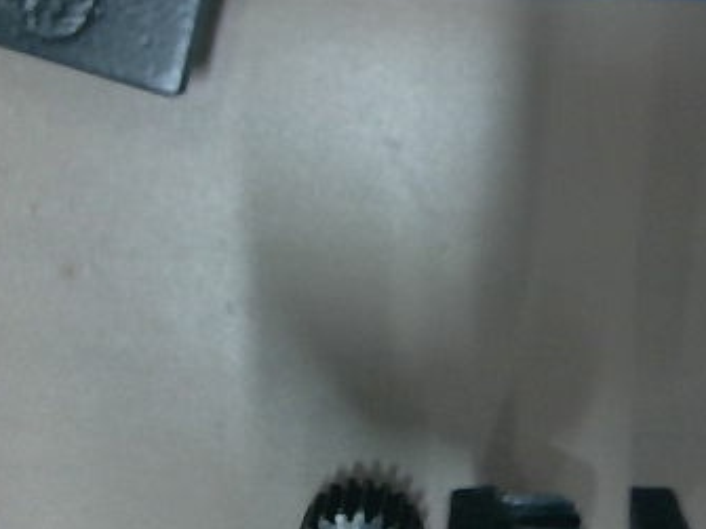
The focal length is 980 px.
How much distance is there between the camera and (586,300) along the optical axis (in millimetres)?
163

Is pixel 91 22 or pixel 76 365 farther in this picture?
pixel 76 365

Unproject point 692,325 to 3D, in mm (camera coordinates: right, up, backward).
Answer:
(57, -11, -161)

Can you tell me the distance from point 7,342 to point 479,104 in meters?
0.091

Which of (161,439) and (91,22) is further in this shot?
(161,439)

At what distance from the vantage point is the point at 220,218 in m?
0.167

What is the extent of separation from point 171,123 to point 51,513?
0.247ft

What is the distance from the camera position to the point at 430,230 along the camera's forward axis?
0.535ft

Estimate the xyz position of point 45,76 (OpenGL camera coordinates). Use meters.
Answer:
(-0.049, 0.031, -0.165)

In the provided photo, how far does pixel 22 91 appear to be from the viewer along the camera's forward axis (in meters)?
0.166

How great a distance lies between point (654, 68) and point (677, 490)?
2.95 inches

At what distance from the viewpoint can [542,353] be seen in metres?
0.166

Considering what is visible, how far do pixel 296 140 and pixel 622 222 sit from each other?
56 millimetres

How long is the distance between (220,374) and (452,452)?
4.3 centimetres

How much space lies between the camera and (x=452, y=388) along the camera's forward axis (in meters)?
0.171

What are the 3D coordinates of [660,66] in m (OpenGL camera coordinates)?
(0.049, 0.032, -0.150)

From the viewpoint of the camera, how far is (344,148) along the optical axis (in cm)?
16.1

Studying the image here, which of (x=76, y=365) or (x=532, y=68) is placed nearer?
(x=532, y=68)

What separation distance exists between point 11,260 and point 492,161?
8.3 cm

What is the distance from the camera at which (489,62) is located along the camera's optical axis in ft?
0.505

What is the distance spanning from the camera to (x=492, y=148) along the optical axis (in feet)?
0.517
